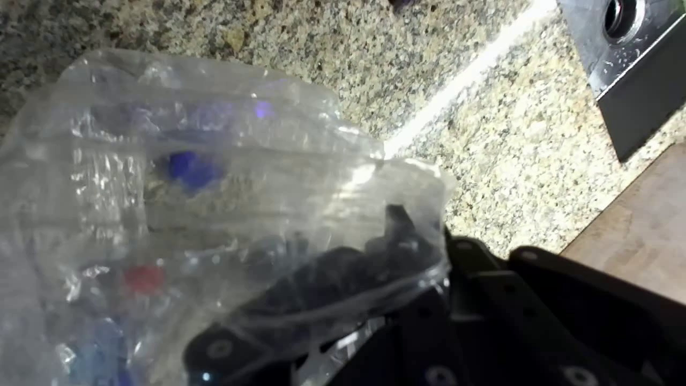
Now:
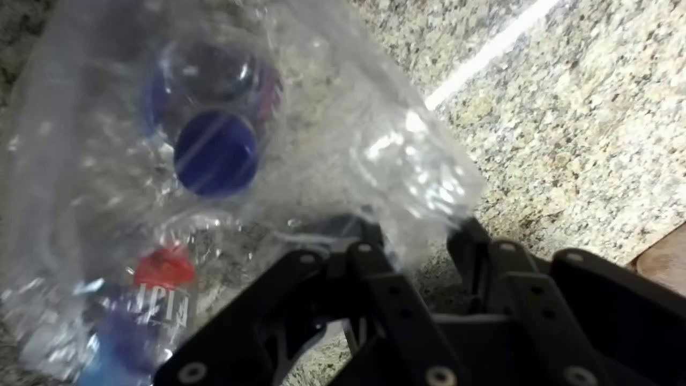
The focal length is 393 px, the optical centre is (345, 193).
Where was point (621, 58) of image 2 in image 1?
[484, 117]
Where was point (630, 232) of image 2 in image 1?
hidden
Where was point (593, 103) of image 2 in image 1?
[470, 150]
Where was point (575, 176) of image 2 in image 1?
[470, 206]
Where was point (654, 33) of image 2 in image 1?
[502, 100]
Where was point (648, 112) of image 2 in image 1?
[514, 156]
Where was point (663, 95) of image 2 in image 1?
[521, 143]
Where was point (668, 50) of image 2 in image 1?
[516, 112]
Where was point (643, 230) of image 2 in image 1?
hidden
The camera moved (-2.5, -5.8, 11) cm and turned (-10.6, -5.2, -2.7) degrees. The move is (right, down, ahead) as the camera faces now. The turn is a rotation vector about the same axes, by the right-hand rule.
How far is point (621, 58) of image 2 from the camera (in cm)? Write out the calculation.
Match in image 1: (484, 117)
Lens distortion: small
Without the rotation = (484, 117) rotated by (10.6, 5.2, 2.7) degrees = (540, 41)
Shift in x = 540 - 621 = -81 px
Pixels from centre = 540 - 345 = 195 px
Depth = (focal length * move right - pixels from centre * move ahead) / shift = (393 * (-2.5) - 195 * 11) / (-81) = (-982.5 - 2145) / (-81) = -3127.5 / (-81) = 38.6 cm
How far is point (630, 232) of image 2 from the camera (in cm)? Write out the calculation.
Match in image 1: hidden, so can't triangulate
Depth ~ 54.5 cm
